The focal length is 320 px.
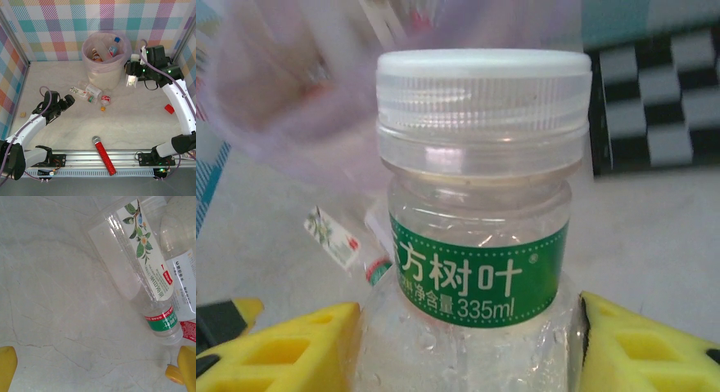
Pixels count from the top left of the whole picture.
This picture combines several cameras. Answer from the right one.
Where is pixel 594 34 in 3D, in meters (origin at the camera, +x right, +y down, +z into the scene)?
(0.217, -0.252, 0.494)

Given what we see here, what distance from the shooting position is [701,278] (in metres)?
0.344

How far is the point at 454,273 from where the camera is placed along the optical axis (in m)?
0.071

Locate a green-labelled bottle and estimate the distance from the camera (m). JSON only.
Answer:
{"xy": [478, 205], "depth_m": 0.069}

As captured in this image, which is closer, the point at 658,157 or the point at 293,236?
the point at 658,157

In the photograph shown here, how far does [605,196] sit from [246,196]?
663 mm

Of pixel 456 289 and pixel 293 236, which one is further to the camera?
pixel 293 236

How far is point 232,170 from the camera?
2.278 ft

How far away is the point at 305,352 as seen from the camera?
0.064 m

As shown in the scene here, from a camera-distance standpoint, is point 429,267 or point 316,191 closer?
point 429,267

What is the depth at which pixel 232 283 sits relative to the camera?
0.590 meters

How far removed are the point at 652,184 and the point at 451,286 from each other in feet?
1.317

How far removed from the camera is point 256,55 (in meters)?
0.280

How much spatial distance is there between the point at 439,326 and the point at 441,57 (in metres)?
0.061

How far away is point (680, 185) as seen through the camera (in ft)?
1.242

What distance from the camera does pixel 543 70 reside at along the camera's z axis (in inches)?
2.42

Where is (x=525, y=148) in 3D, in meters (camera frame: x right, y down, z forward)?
(0.014, -0.010, 0.065)
